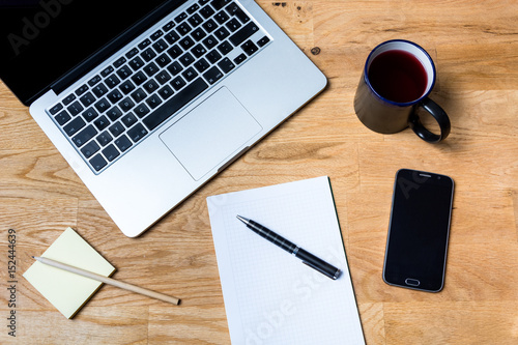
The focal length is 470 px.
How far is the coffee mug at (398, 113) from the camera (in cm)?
73.1
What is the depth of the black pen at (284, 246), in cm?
75.5
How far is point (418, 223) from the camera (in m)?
0.761
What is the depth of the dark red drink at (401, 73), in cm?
73.4
